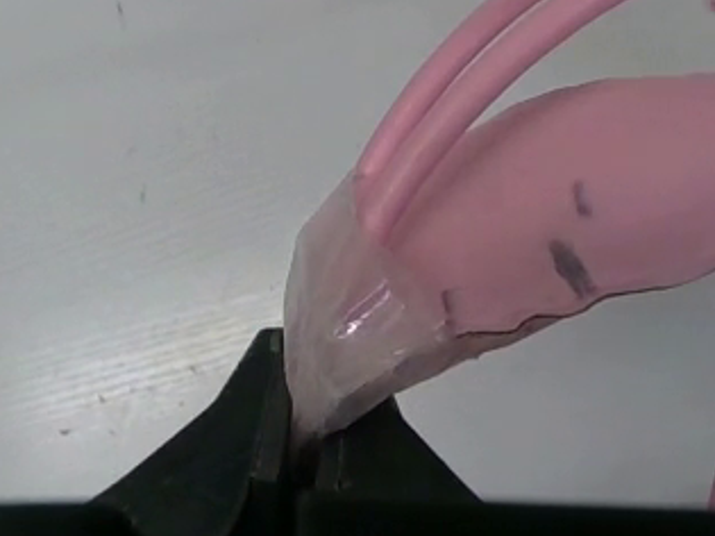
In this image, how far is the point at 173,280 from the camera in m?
0.479

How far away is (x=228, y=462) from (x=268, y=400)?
0.019 metres

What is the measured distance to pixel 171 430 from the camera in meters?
0.472

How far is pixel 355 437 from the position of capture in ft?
0.319

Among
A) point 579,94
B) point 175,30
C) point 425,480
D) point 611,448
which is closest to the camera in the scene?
point 425,480

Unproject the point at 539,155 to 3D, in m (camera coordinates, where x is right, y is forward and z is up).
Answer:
(0.022, 0.106, 0.013)

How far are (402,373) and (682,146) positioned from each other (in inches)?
1.72

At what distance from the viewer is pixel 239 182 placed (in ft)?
1.586

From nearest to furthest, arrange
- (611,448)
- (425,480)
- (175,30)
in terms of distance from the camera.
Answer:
(425,480), (611,448), (175,30)

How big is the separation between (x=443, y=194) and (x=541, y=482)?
1.260ft

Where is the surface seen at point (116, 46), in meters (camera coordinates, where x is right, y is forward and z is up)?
(-0.134, 0.494, 0.123)

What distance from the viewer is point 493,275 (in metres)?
0.101

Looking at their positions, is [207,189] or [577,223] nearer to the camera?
[577,223]

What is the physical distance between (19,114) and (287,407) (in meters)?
0.436

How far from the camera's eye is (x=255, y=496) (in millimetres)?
81

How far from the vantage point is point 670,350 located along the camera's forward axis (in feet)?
1.527

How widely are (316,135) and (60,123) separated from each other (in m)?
0.142

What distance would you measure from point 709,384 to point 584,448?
0.240 feet

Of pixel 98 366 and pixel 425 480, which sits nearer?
pixel 425 480

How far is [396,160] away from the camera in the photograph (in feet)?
0.354

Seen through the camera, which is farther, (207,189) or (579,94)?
(207,189)

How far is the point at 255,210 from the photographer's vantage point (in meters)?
0.482

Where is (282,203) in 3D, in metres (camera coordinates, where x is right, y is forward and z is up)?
(-0.040, 0.482, 0.035)
